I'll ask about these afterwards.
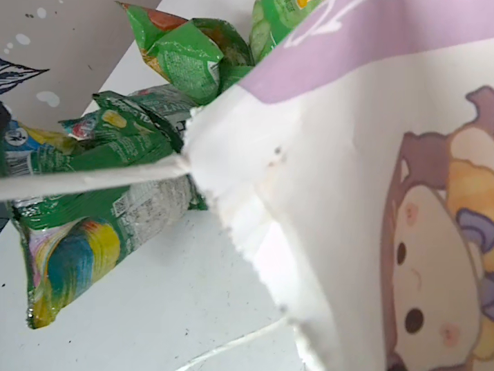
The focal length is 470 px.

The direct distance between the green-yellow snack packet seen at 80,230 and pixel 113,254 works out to 3.1 centimetres.
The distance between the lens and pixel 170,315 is 42.8 centimetres.
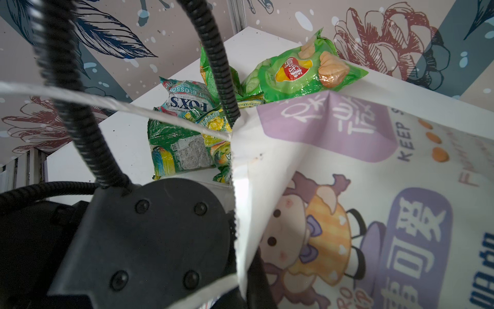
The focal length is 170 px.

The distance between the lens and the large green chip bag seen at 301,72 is 29.8 centimetres.
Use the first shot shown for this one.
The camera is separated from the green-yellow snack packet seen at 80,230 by 35.6 centimetres.
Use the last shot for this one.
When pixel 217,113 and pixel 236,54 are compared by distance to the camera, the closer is pixel 217,113.
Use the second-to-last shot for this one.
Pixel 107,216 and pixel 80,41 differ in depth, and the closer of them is pixel 107,216.
